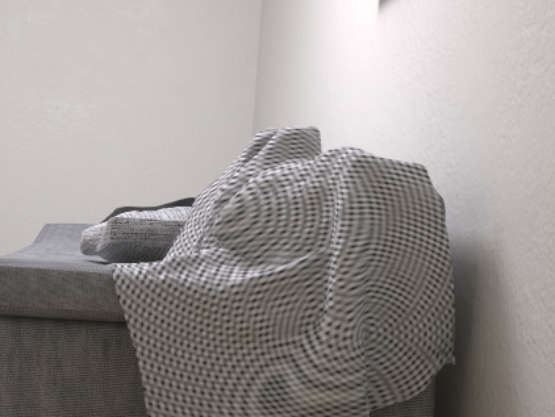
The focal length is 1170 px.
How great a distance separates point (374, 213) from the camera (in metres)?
2.33

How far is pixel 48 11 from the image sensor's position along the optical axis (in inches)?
331

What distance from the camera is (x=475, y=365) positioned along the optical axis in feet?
7.82

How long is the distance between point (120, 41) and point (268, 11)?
1.24 metres

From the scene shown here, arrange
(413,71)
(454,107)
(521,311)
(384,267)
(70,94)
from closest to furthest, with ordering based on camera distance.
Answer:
(521,311) < (384,267) < (454,107) < (413,71) < (70,94)

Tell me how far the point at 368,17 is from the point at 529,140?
1867mm

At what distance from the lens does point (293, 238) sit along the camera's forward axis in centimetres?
235

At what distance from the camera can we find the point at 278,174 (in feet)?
8.00

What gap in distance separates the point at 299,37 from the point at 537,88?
392 cm

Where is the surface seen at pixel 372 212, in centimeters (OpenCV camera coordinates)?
(19, 1, 233)

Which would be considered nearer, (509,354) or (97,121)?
(509,354)

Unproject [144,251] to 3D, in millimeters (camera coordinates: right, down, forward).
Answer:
(-350, 113, 3058)

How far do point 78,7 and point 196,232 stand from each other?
6.03 meters

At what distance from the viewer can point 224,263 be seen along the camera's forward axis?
2356 millimetres

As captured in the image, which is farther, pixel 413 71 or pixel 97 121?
pixel 97 121

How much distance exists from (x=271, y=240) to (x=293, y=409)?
356mm

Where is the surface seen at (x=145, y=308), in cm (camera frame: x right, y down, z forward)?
(-25, 19, 225)

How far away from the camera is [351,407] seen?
86.7 inches

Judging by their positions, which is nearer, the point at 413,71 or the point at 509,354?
the point at 509,354

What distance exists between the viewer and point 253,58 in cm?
855

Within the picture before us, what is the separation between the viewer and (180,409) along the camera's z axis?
2237 millimetres

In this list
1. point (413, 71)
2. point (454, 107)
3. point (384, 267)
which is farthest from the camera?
point (413, 71)

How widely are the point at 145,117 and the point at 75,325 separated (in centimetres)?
627
